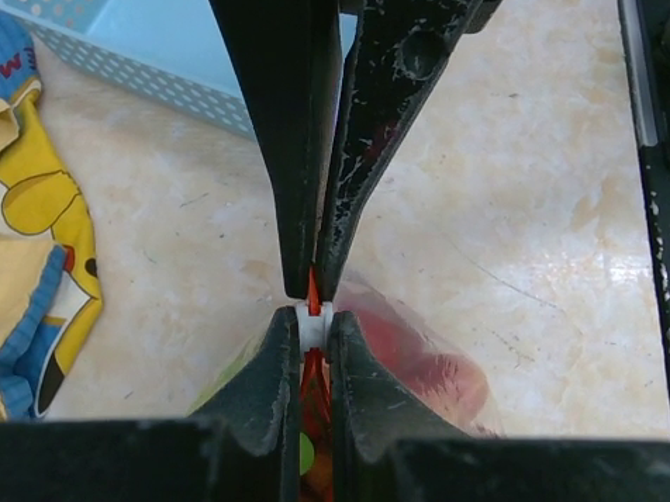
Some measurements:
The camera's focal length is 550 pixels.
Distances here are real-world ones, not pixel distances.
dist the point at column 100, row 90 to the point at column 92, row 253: 151 mm.
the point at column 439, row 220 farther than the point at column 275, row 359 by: 295 mm.
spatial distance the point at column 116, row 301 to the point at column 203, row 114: 158 mm.
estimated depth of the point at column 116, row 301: 404 mm.
